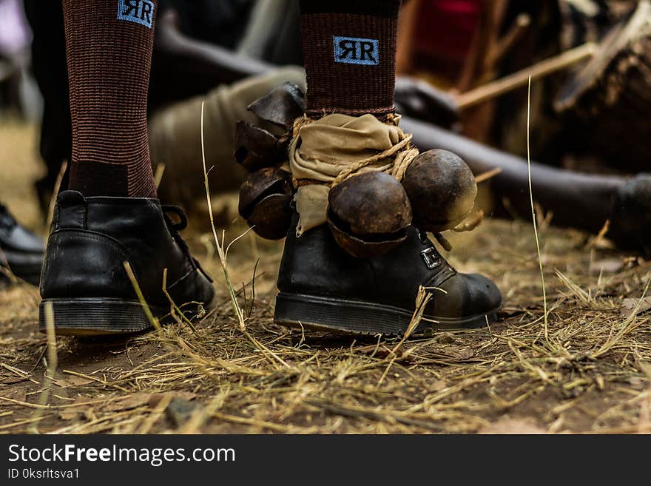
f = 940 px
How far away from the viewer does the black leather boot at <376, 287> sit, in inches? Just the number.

42.1

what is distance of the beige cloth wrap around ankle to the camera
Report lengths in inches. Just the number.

43.0

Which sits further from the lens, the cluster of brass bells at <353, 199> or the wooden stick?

wooden stick

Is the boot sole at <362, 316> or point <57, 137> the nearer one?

boot sole at <362, 316>

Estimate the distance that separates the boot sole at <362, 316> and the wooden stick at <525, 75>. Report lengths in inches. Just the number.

48.0

